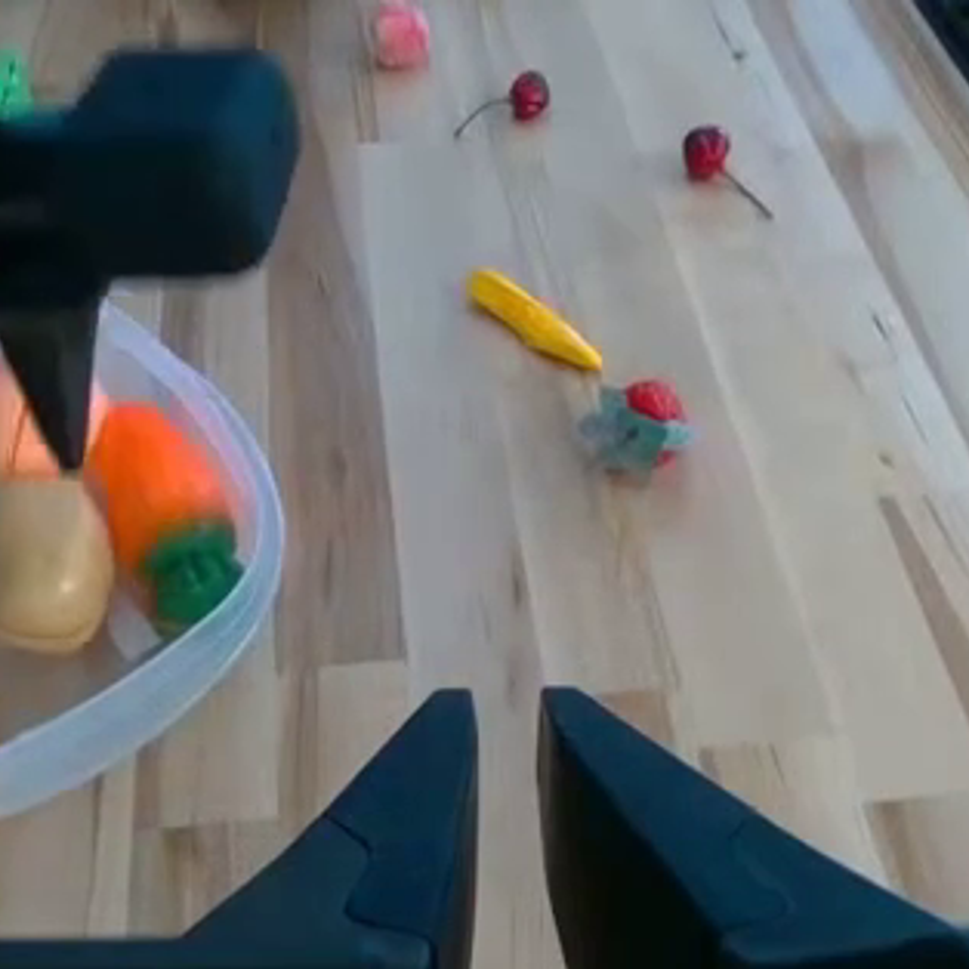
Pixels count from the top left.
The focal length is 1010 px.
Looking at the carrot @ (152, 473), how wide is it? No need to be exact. Approximately 40mm.
